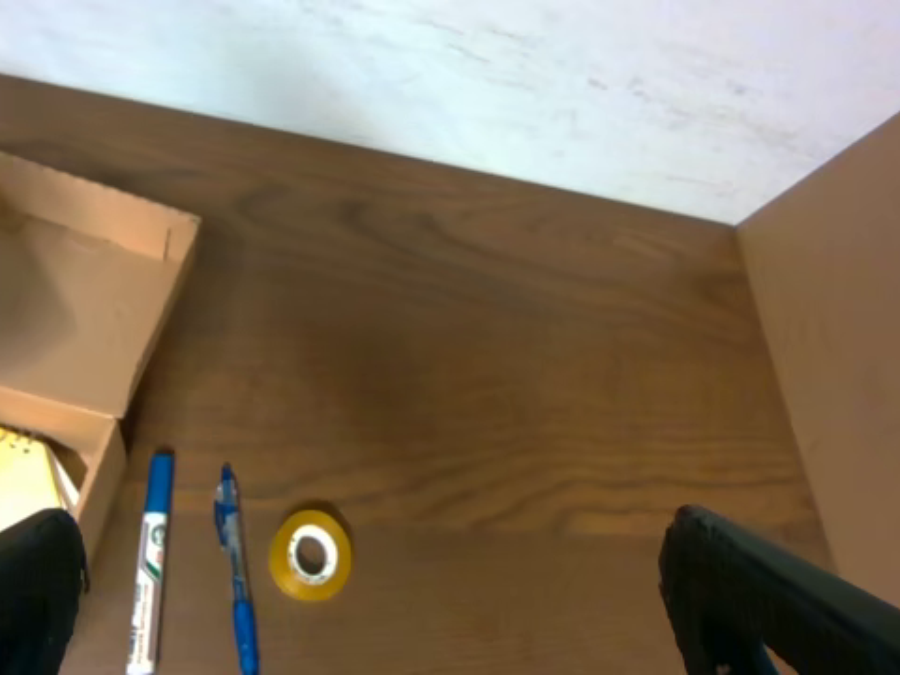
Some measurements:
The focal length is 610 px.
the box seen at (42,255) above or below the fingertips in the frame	above
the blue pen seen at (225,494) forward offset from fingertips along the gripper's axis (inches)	10.3
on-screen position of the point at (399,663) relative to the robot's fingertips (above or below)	below
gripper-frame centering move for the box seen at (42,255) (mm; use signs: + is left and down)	[208, 42]
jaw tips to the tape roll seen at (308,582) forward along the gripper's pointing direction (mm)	224
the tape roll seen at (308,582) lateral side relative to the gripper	left
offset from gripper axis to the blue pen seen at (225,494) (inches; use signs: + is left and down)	[3.9, 8.0]
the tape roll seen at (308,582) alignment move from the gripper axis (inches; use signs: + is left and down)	[1.6, 9.6]
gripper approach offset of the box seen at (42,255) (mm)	295
